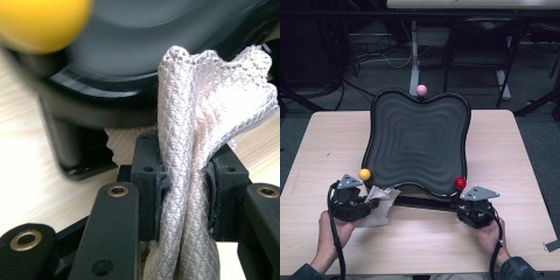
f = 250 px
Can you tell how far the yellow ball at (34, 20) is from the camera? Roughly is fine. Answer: From the lens, the yellow ball at (34, 20) is about 3 inches away.
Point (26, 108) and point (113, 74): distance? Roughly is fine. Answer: Point (26, 108) and point (113, 74) are 5 inches apart.
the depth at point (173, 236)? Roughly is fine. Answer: Seen from the camera, point (173, 236) lies at a depth of 3 inches.
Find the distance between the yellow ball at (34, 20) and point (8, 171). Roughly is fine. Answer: Taking depth into account, the yellow ball at (34, 20) and point (8, 171) are 5 inches apart.
